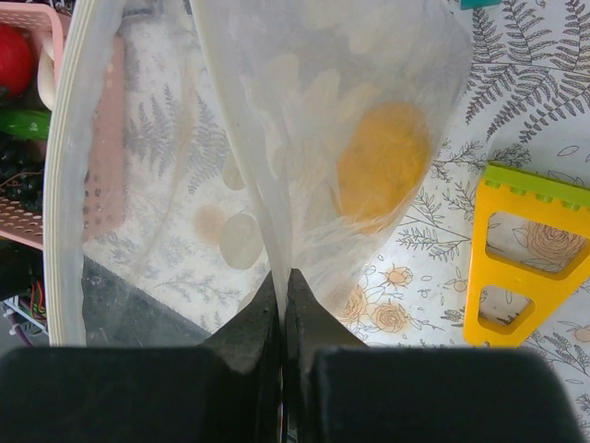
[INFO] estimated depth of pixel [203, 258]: 40.4 centimeters
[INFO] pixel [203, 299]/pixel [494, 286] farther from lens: pixel [203, 299]
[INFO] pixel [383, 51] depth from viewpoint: 30.9 centimeters
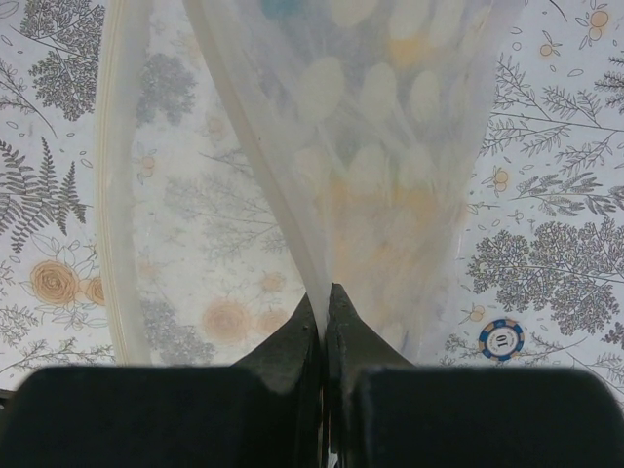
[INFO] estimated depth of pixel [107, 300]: 36.4 centimeters
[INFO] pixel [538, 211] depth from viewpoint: 33.7 centimeters
